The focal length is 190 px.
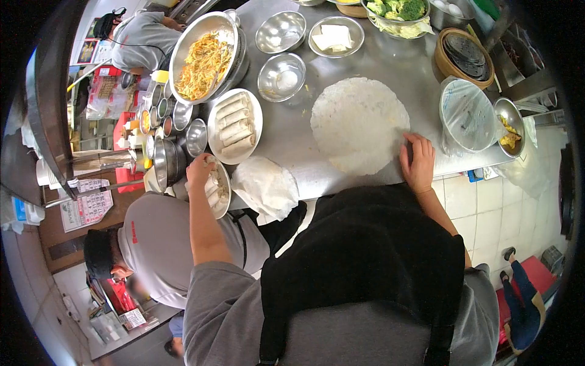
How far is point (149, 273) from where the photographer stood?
0.431 m

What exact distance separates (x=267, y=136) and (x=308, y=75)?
226 mm

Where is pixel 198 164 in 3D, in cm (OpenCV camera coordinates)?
(-27.9, -8.0, 54.3)

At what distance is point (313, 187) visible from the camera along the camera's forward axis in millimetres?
529

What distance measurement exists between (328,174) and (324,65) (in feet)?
1.037

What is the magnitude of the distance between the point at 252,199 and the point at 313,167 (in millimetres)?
240

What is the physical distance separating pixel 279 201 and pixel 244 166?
0.166m

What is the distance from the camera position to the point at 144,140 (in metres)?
0.838

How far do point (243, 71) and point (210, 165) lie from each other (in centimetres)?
34.2

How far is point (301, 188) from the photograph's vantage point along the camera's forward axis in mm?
547

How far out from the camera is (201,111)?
0.691m

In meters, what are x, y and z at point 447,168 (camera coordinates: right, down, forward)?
(0.400, -0.054, 0.338)

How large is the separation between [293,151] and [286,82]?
0.704ft

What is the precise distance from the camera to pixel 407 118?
37.0cm

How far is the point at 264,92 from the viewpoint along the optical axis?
49.4cm

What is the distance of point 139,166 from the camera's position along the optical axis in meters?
1.064

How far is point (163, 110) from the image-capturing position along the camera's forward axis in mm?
684

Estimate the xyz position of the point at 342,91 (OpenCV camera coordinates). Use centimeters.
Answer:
(14.7, -25.8, 42.8)
